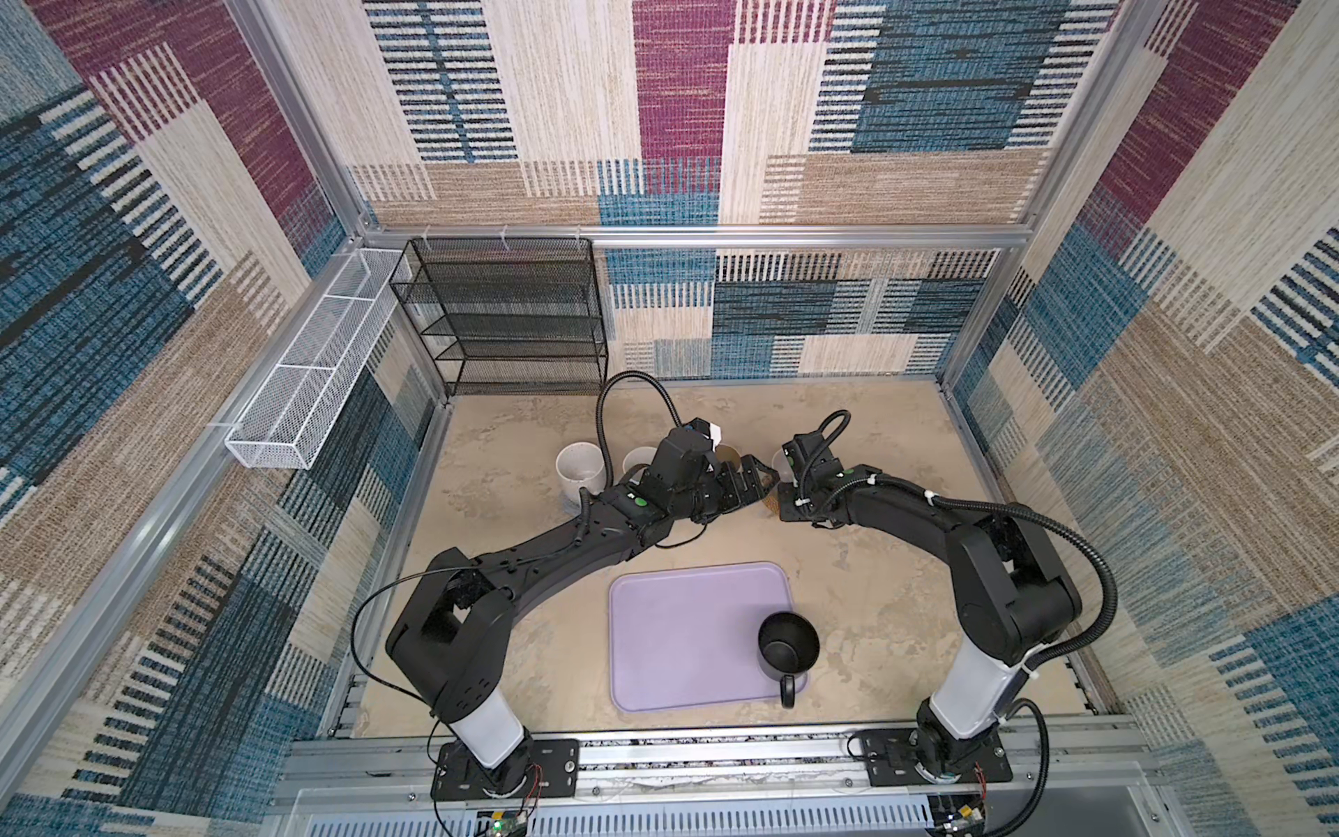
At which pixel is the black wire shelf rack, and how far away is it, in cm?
(494, 316), 111.5 cm
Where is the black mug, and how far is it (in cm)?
(789, 643), 83.8 cm
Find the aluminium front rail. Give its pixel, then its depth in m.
(774, 771), 0.749 m
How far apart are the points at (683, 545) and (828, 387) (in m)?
0.650
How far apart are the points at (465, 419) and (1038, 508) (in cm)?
117.1
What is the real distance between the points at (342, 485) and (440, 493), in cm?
18.6
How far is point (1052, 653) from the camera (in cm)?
50.6
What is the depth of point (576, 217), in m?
0.947
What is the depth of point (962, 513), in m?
0.547
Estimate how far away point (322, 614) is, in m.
0.846
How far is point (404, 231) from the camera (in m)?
0.941
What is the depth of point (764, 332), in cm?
116.9
